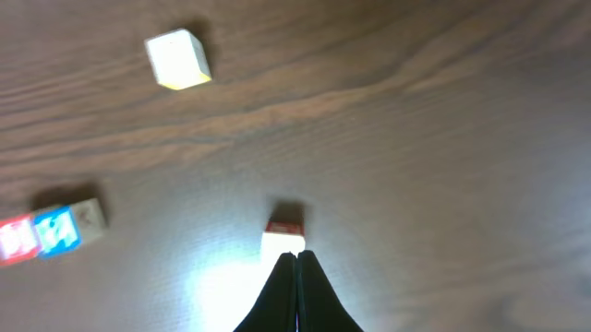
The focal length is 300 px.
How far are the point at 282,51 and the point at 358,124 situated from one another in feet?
0.277

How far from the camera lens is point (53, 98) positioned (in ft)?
0.801

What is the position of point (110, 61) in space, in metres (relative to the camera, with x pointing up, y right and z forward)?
(0.084, -0.148, 0.241)

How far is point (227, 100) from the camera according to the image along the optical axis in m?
0.241

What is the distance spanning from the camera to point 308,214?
24.6 centimetres

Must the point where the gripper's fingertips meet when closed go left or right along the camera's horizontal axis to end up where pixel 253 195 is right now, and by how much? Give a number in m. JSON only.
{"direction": "left", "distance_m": 0.032}

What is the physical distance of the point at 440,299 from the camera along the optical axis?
0.248m

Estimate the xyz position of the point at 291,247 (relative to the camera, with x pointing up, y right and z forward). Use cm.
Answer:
(-6.1, -0.1, 22.0)

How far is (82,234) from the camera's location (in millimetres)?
225

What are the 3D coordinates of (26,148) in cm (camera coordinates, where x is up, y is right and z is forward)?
(1.3, -22.3, 24.8)

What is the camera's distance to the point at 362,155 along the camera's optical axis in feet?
0.791

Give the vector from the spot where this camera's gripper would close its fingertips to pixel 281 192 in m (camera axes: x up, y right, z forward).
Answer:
(0.012, -0.009, 0.151)

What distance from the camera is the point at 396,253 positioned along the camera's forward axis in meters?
0.246

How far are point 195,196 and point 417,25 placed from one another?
0.736 ft

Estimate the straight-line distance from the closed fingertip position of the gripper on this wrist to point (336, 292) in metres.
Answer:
0.175

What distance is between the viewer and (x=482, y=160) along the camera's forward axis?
0.239 meters

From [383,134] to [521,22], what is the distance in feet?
0.444

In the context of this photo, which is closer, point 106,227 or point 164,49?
point 164,49

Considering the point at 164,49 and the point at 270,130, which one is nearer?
the point at 164,49

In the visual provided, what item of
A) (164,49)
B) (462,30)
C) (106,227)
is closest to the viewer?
(164,49)

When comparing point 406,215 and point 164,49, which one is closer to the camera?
point 164,49

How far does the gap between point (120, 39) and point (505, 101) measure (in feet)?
1.021

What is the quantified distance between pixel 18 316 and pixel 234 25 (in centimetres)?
31.1

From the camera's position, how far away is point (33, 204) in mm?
252

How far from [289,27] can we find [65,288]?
0.291m

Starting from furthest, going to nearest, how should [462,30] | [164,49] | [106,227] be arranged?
[106,227] → [462,30] → [164,49]

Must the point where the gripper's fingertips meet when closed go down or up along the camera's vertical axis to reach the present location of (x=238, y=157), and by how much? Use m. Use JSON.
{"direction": "up", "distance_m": 0.041}
